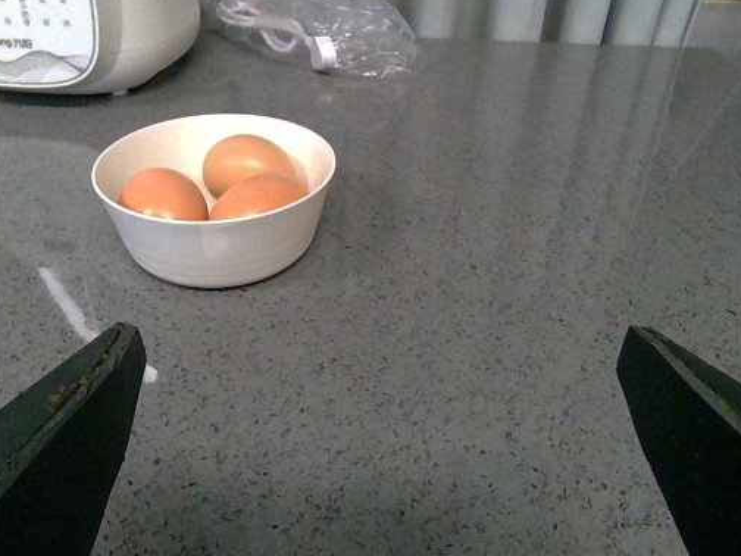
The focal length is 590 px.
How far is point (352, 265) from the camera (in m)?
0.299
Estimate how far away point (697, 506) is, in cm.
8.2
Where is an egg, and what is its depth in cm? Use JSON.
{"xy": [160, 191], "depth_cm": 27.6}
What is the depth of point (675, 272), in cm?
29.8
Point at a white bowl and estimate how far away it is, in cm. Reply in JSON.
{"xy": [212, 253], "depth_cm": 25.6}
